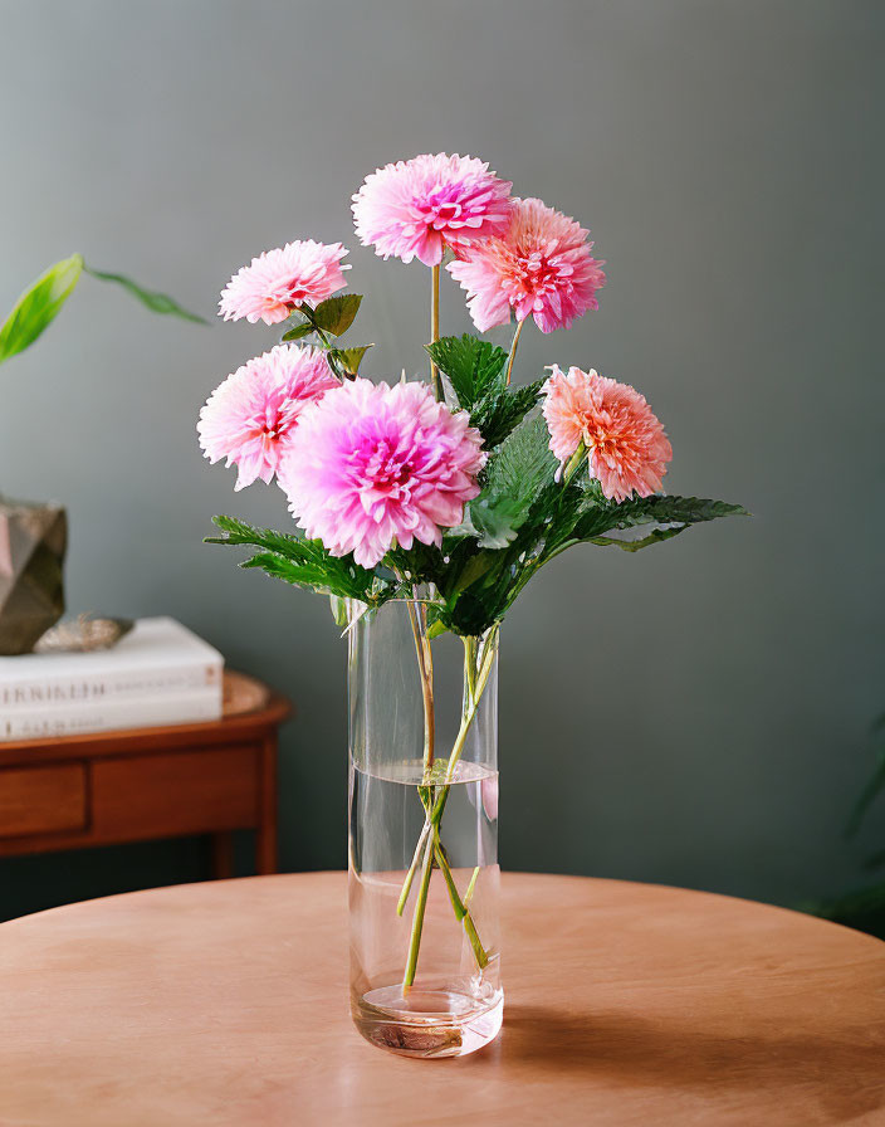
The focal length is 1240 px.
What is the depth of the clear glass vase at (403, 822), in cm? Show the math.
Opposite edges: (420, 602), (426, 1058)
Actual span: about 27.9 cm
Span in the image = sqrt((426 - 420)^2 + (1058 - 602)^2) = 456 px
Depth = focal length * actual span / span in the image = 1240 * 27.9 / 456 = 75.9 cm
